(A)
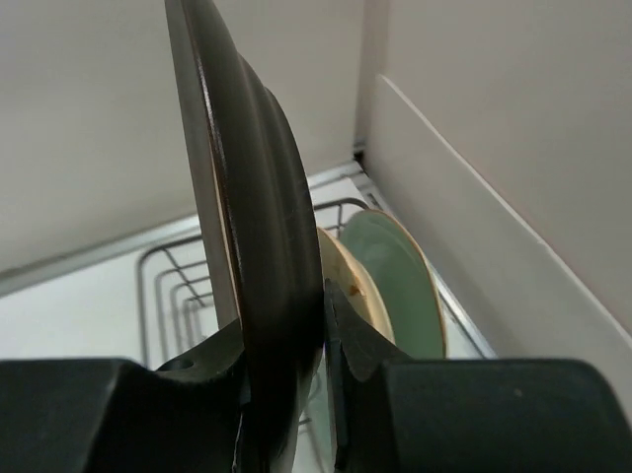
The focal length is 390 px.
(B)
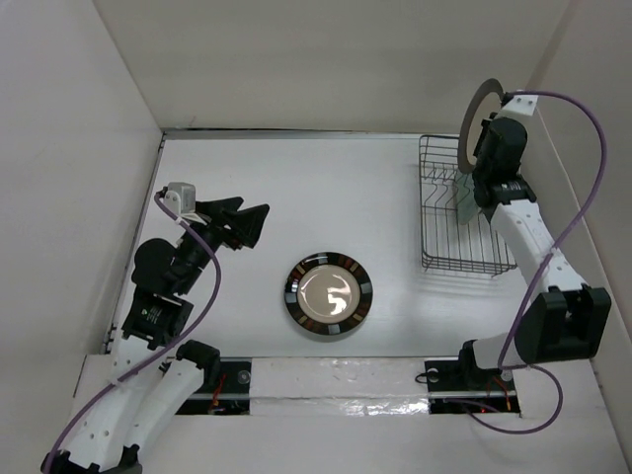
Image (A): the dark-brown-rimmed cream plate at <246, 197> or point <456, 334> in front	dark-brown-rimmed cream plate at <246, 197>
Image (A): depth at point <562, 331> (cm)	38.4
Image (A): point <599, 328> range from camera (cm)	34.3
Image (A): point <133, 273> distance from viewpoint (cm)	50.5
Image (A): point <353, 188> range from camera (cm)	60.0
